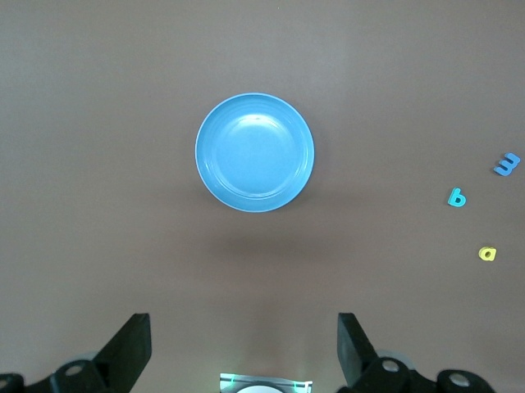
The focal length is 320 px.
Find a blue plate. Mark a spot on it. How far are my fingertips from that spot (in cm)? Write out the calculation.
Where the fingertips would meet: at (245, 320), depth: about 16.4 cm
Blue plate: at (254, 145), depth: about 53.9 cm
Forward = object depth - fingertip depth = 53.9 - 16.4 = 37.5 cm
Right of the fingertips: about -0.7 cm
Down from the fingertips: about -15.5 cm
Straight-line distance = sqrt(forward^2 + right^2 + down^2) = sqrt(37.5^2 + (-0.7)^2 + (-15.5)^2) = 40.6 cm
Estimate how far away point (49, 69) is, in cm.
53.1
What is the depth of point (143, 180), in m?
0.57
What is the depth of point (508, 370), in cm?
63.0
